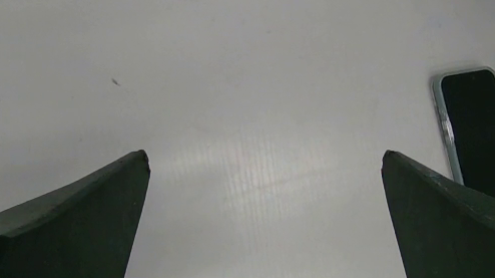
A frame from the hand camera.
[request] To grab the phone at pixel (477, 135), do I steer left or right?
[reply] That's right.
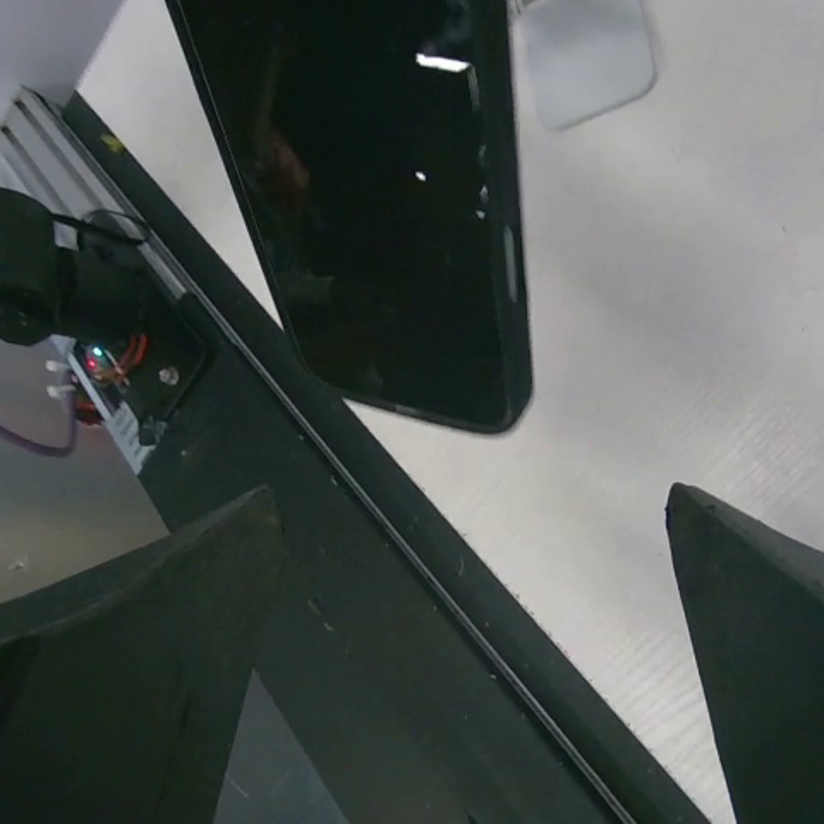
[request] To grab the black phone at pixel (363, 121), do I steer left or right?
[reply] That's left.
